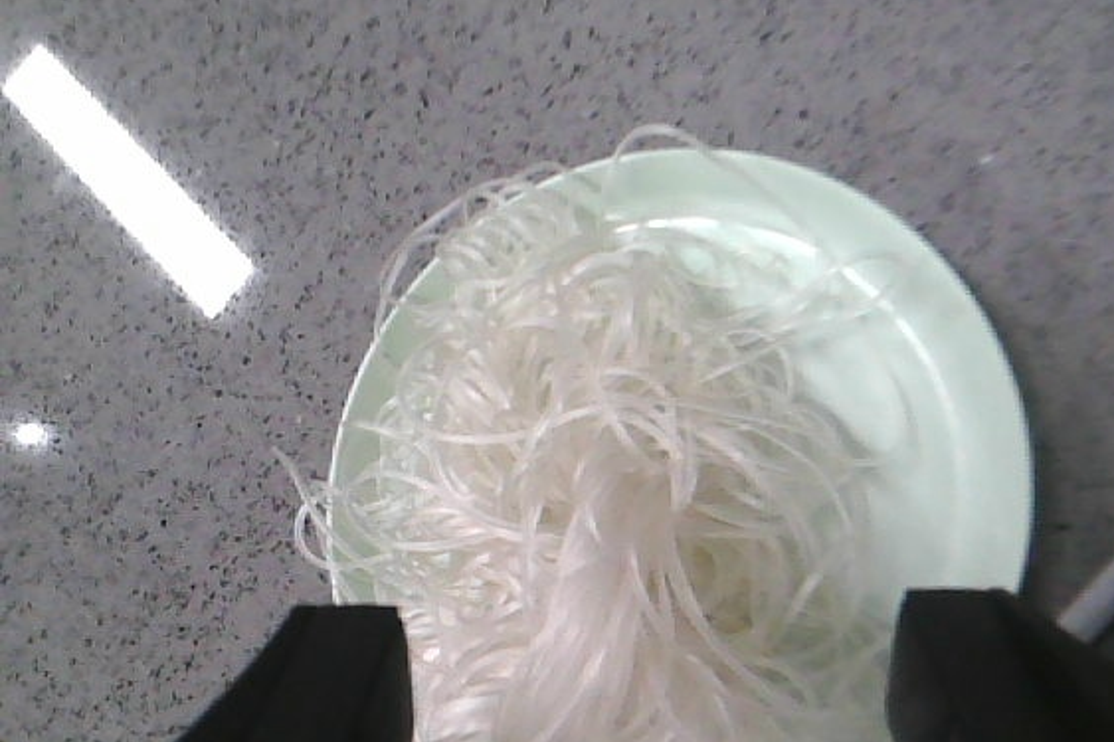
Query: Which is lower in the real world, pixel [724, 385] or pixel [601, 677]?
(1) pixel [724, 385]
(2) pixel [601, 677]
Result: 1
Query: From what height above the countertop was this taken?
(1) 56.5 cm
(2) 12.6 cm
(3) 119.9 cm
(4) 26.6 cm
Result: 4
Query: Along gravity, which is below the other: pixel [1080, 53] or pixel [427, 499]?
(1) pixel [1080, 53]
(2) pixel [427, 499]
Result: 1
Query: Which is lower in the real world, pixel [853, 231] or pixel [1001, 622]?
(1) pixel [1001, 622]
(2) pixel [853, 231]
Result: 2
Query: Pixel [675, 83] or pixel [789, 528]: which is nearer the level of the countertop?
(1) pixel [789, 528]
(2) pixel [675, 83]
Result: 2
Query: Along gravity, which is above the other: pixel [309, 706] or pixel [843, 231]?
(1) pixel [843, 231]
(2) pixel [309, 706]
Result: 2
